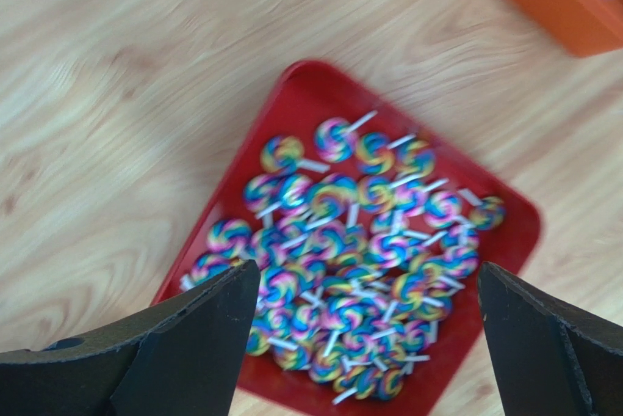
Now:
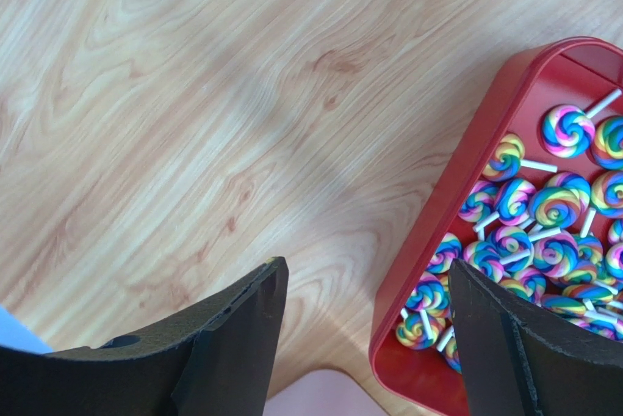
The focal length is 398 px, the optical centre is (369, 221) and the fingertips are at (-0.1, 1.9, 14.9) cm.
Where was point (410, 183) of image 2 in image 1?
[204, 175]
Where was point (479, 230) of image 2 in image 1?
[262, 217]
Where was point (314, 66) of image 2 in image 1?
[113, 59]
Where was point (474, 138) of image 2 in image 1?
[252, 133]
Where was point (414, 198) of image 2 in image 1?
[207, 188]
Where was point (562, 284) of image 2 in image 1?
[336, 267]
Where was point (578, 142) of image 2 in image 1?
[343, 149]
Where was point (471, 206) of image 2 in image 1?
[258, 196]
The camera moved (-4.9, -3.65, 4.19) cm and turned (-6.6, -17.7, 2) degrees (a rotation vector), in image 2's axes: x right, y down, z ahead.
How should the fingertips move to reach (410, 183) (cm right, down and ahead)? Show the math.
In image 1: (204, 175)
Lens distortion: small
Corrected for the turn = (204, 175) rotated by (6.6, 17.7, -2) degrees = (332, 136)
Parallax in x = 332 − 410 = -78 px
Pixels from centre = 332 − 369 = -37 px
Depth = (focal length × move right − pixels from centre × move ahead) / parallax = (398 × (-4.9) − (-37) × 4.19) / (-78) = (-1950.2 − (-155.03)) / (-78) = -1795.17 / (-78) = 23.0 cm
Right of the camera = (x − centre x) × depth / focal length = (410 − 369) × 23.0 / 398 = 2.4 cm
Down from the camera = (y − centre y) × depth / focal length = (183 − 221) × 23.0 / 398 = -2.2 cm
Offset = (right, down, depth) − fingertips = (2.4, -2.2, 23.0) − (-0.1, 1.9, 14.9) = (2.5, -4.1, 8.1) cm
Would the fingertips close on that exact spot? no
